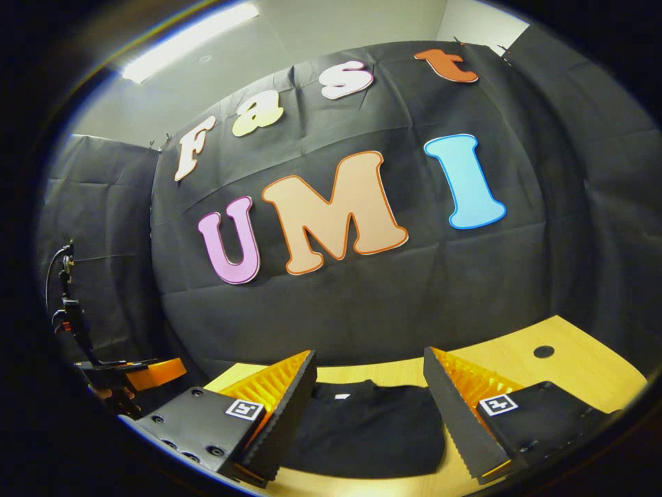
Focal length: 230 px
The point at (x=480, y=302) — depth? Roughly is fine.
49 cm
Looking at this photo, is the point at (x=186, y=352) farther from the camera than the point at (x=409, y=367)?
yep
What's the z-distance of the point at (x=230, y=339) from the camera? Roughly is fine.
74 cm
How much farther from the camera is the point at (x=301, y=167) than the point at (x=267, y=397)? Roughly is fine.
55 cm
